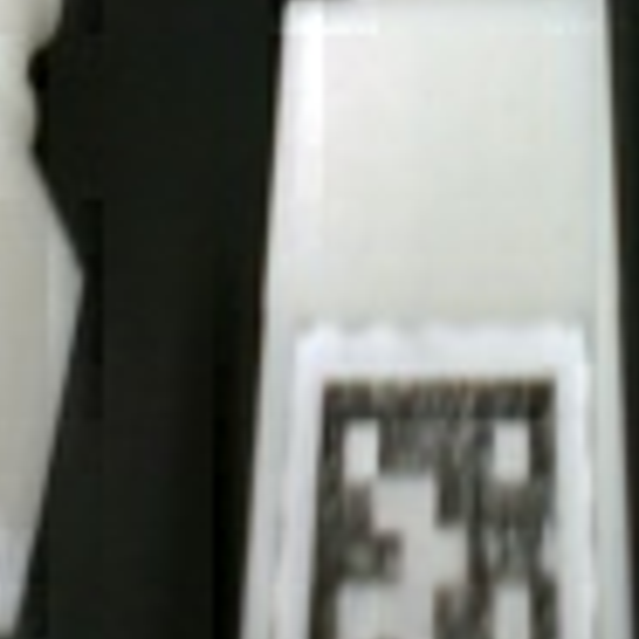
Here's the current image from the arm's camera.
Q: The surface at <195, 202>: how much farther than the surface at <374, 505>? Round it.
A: 2 inches
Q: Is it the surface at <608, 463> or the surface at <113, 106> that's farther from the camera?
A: the surface at <113, 106>
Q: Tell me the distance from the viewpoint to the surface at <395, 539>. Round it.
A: 3 inches
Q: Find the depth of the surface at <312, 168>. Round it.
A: 4 inches
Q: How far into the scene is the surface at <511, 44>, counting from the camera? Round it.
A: 4 inches
